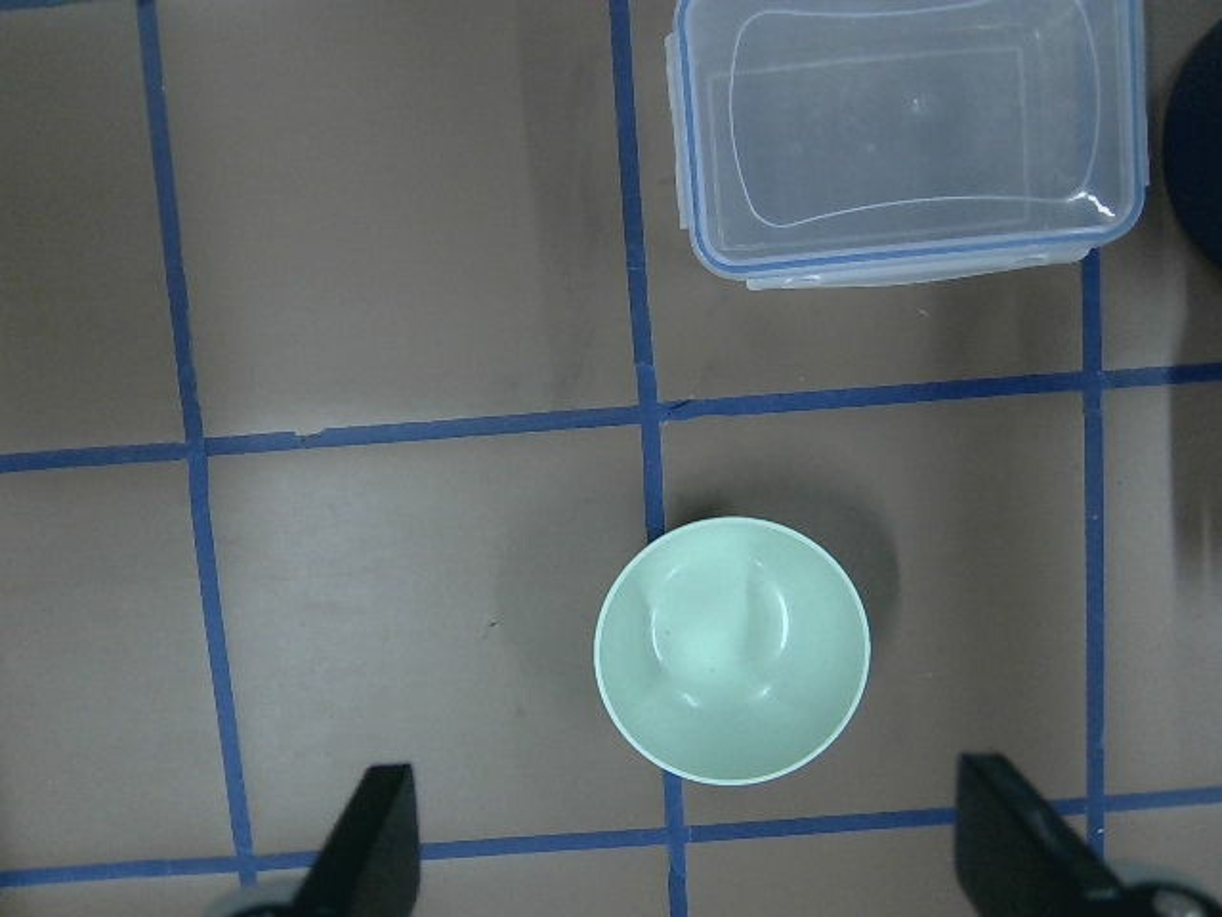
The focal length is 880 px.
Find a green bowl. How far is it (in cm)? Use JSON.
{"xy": [732, 639], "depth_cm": 48.2}
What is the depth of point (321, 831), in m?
0.500
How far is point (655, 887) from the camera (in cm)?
50.4
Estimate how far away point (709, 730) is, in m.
0.465
